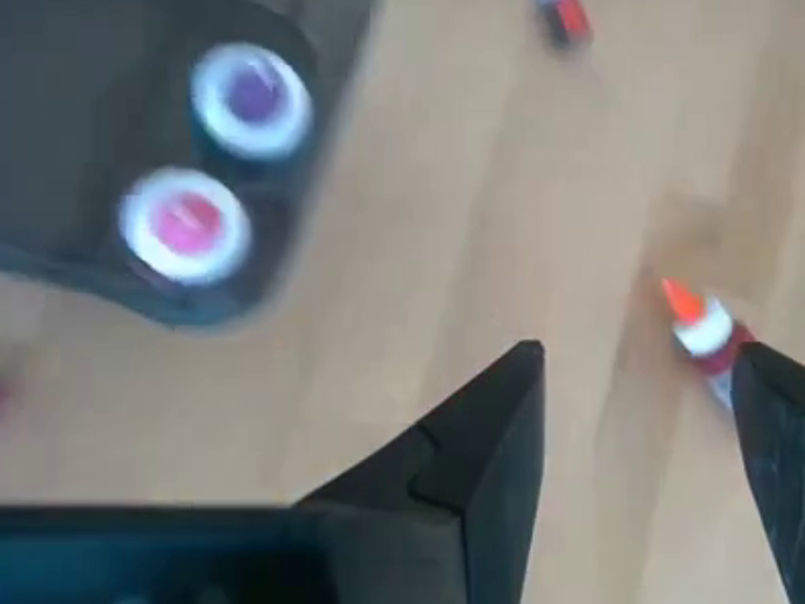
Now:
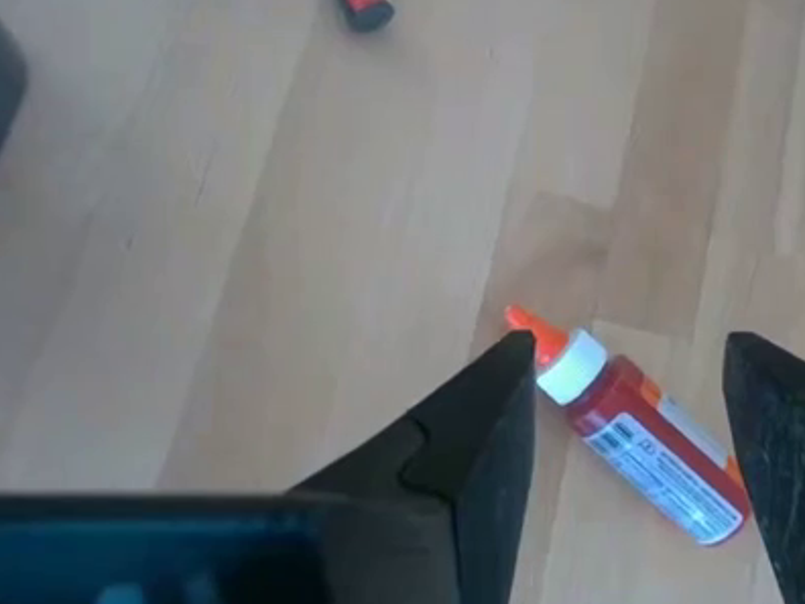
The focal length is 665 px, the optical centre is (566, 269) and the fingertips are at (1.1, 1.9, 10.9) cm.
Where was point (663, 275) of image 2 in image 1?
[754, 258]
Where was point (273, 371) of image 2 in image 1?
[492, 323]
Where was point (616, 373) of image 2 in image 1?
[739, 332]
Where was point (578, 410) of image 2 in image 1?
[705, 358]
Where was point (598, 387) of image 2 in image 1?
[726, 342]
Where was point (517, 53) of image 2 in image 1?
[670, 75]
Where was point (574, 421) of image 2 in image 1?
[702, 366]
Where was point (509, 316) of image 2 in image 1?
[659, 283]
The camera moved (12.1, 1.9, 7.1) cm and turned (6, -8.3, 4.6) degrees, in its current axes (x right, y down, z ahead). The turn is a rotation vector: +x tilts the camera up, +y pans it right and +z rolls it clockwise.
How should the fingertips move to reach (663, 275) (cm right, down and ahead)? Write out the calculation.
Same point in image 1: (754, 258)
Lens distortion: small
Without the rotation = (754, 258) rotated by (-6, 8.3, -4.6) degrees = (865, 309)
Shift in x = 865 - 663 = 202 px
Pixels from centre = 865 - 566 = 299 px
Depth = (focal length * move right - pixels from centre * move ahead) / shift = (665 * 12.1 - 299 * 7.1) / 202 = (8046.5 - 2122.9) / 202 = 5923.6 / 202 = 29.3 cm
Right of the camera = (x - centre x) * depth / focal length = (663 - 566) * 29.3 / 665 = 4.3 cm
Down from the camera = (y - centre y) * depth / focal length = (275 - 269) * 29.3 / 665 = 0.3 cm
From the fingertips = (right, down, depth) - fingertips = (4.3, 0.3, 29.3) - (1.1, 1.9, 10.9) = (3.2, -1.6, 18.4) cm
Between the fingers? no
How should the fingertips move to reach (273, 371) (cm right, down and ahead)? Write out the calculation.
Same point in image 1: (492, 323)
Lens distortion: small
Without the rotation = (492, 323) rotated by (-6, 8.3, -4.6) degrees = (596, 396)
Shift in x = 596 - 273 = 323 px
Pixels from centre = 596 - 566 = 30 px
Depth = (focal length * move right - pixels from centre * move ahead) / shift = (665 * 12.1 - 30 * 7.1) / 323 = (8046.5 - 213) / 323 = 7833.5 / 323 = 24.3 cm
Right of the camera = (x - centre x) * depth / focal length = (273 - 566) * 24.3 / 665 = -10.7 cm
Down from the camera = (y - centre y) * depth / focal length = (371 - 269) * 24.3 / 665 = 3.7 cm
From the fingertips = (right, down, depth) - fingertips = (-10.7, 3.7, 24.3) - (1.1, 1.9, 10.9) = (-11.8, 1.8, 13.4) cm
Between the fingers? no
